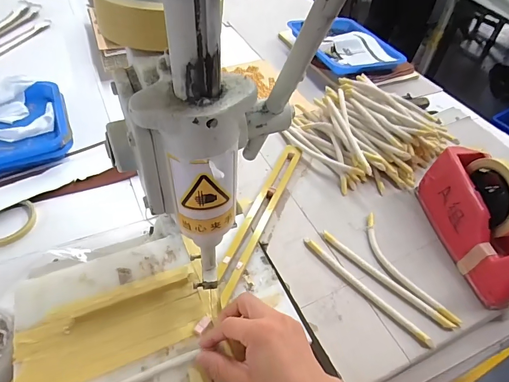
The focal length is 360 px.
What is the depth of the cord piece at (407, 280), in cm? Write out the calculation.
Endpoints: (367, 216), (458, 326)
True size ≈ 18.7 cm
Size in pixels = √((458 - 367)² + (326 - 216)²) = 143 px
Depth = focal length · true size / size in pixels = 360 · 18.7 / 143 = 47.1 cm
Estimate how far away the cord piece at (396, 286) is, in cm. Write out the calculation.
Endpoints: (321, 236), (455, 327)
True size ≈ 20.8 cm
Size in pixels = √((455 - 321)² + (327 - 236)²) = 162 px
Depth = focal length · true size / size in pixels = 360 · 20.8 / 162 = 46.2 cm
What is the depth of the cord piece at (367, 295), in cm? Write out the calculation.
Endpoints: (303, 239), (433, 347)
True size ≈ 21.1 cm
Size in pixels = √((433 - 303)² + (347 - 239)²) = 169 px
Depth = focal length · true size / size in pixels = 360 · 21.1 / 169 = 44.9 cm
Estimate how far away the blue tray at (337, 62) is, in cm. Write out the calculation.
Endpoints: (287, 22), (407, 60)
True size ≈ 33.4 cm
Size in pixels = √((407 - 287)² + (60 - 22)²) = 126 px
Depth = focal length · true size / size in pixels = 360 · 33.4 / 126 = 95.4 cm
